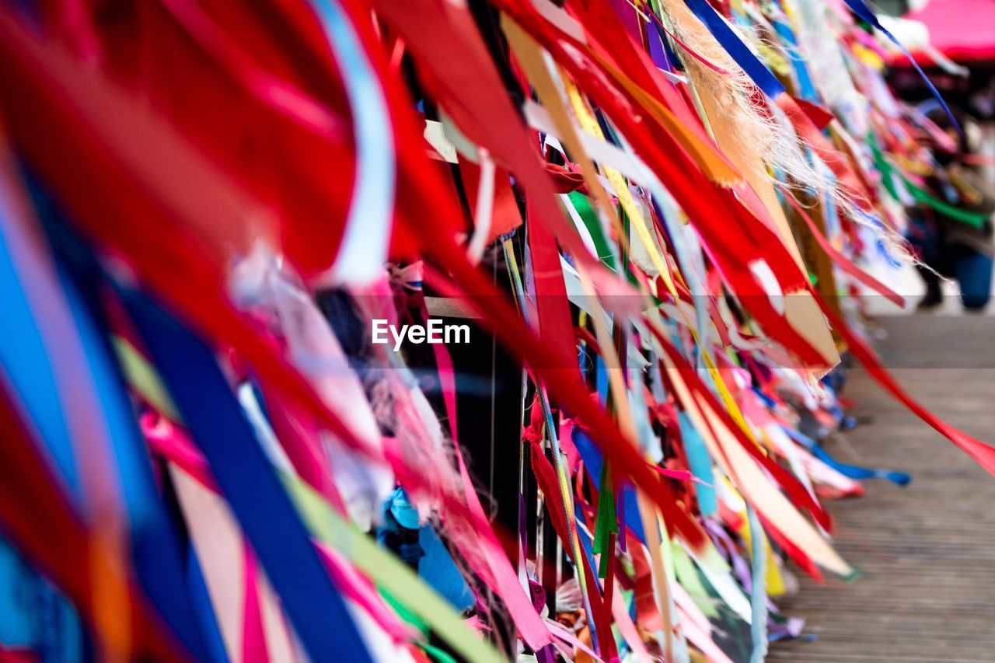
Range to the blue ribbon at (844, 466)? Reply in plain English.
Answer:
I'd say 1.92 m.
